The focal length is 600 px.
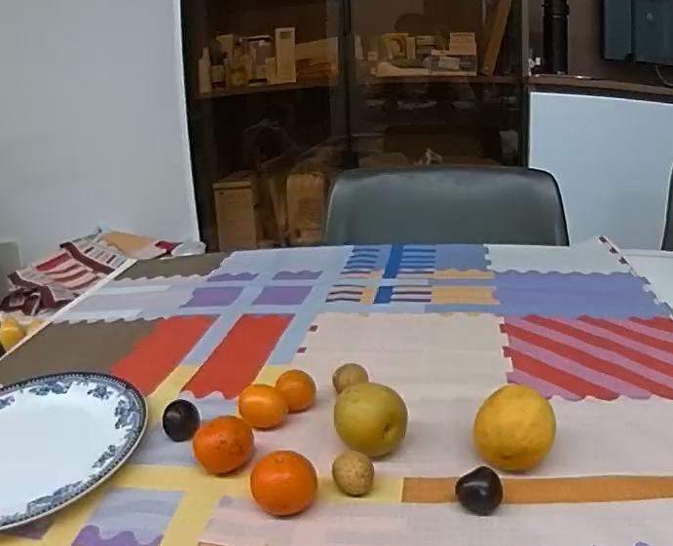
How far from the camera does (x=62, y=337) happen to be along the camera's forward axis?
65.9 cm

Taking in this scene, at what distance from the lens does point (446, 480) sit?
1.184 ft

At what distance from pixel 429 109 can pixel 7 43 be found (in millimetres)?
1545

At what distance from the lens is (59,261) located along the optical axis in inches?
68.57

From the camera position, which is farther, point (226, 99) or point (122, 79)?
point (122, 79)

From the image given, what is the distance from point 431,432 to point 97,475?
0.240 metres

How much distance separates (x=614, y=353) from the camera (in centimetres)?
51.2

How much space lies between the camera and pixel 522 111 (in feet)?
4.389

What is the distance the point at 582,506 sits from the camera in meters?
0.321

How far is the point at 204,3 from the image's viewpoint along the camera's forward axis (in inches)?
58.99

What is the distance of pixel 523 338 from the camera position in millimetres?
560

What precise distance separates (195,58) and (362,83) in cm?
44.9

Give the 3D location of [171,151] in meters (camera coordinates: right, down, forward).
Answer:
(-0.538, -0.406, 1.891)

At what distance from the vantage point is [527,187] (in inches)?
35.85

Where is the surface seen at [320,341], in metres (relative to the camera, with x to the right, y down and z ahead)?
(-0.015, 0.066, 0.582)

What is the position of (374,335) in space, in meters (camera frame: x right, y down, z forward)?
(0.037, 0.061, 0.591)

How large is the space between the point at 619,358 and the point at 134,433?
421mm

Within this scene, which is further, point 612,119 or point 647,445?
point 612,119

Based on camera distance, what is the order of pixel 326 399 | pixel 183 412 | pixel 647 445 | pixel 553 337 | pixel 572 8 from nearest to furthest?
pixel 647 445, pixel 183 412, pixel 326 399, pixel 553 337, pixel 572 8

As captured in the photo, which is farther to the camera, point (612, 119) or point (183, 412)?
point (612, 119)

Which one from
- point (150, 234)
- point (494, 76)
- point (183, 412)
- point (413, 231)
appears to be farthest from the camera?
point (150, 234)

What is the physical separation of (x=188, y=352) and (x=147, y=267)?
360 millimetres

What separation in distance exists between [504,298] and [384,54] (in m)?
1.075
